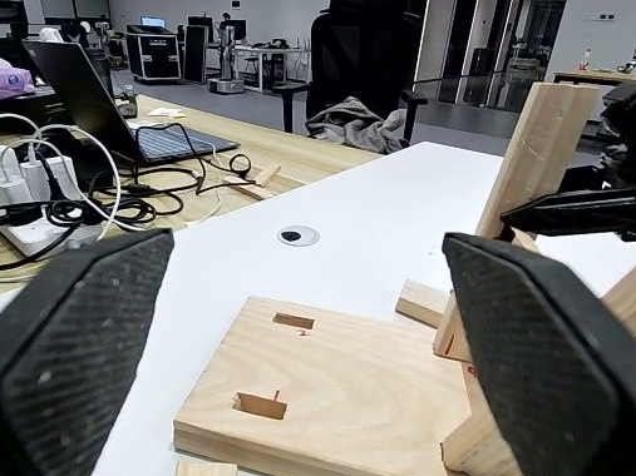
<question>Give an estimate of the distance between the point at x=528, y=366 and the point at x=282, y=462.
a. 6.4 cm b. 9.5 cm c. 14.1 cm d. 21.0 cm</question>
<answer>d. 21.0 cm</answer>
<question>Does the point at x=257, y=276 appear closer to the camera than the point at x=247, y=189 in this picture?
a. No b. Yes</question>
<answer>b. Yes</answer>
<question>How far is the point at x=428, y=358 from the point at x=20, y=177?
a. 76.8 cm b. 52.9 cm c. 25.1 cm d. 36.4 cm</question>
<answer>b. 52.9 cm</answer>
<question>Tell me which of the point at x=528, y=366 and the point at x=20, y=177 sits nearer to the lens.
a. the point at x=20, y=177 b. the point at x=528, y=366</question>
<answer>b. the point at x=528, y=366</answer>
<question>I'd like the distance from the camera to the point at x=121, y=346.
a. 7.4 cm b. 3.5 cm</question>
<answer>a. 7.4 cm</answer>
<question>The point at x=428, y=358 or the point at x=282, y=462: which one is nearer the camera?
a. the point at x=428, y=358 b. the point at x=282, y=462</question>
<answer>b. the point at x=282, y=462</answer>
